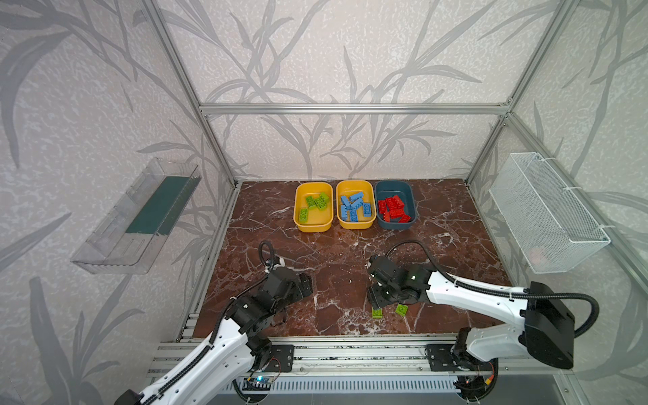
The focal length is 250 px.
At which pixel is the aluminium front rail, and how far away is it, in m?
(390, 360), 0.761 m
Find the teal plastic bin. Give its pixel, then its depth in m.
(407, 196), 1.137 m
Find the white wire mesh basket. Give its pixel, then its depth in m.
(548, 225), 0.658 m
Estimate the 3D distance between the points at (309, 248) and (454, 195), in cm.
71.6
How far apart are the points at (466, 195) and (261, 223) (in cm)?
95.4
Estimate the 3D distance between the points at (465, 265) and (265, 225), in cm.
82.4
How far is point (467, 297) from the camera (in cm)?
49.3
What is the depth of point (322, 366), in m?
0.739
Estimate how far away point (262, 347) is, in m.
0.647
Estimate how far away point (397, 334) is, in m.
0.806
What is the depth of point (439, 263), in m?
0.957
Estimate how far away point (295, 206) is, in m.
1.049
